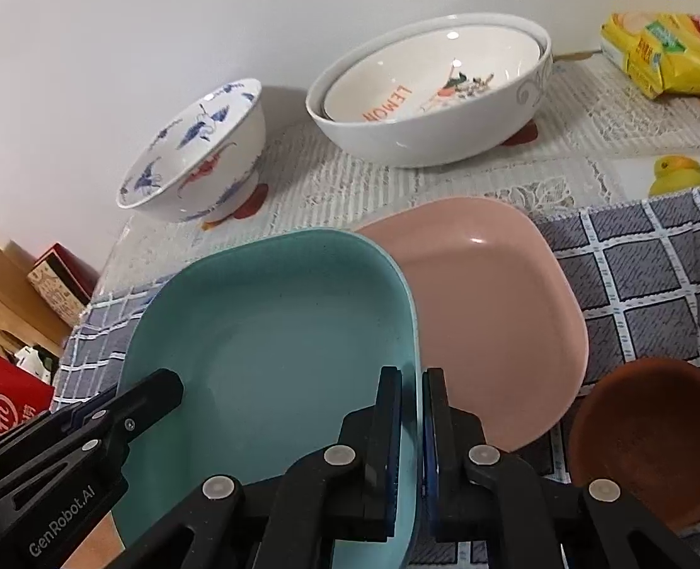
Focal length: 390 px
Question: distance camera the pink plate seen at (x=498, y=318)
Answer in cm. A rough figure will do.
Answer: 18 centimetres, roughly.

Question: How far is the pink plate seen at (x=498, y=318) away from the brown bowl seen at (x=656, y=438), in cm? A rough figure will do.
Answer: I get 10 centimetres.

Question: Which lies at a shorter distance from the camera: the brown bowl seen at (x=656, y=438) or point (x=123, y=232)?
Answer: I'd say the brown bowl seen at (x=656, y=438).

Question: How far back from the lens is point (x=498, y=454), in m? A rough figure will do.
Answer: Maybe 0.07 metres.

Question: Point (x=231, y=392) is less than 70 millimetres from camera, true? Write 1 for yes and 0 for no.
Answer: 0

